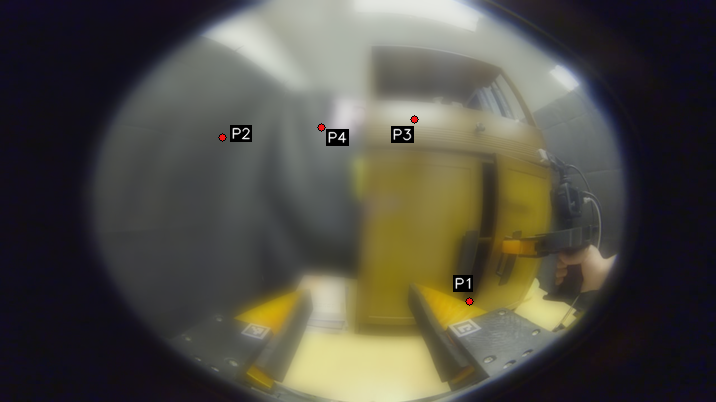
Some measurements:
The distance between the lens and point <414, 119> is 15 in.
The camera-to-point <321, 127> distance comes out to 41 in.
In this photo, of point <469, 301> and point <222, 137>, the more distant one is point <222, 137>.
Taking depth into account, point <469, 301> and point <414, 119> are 23 in apart.
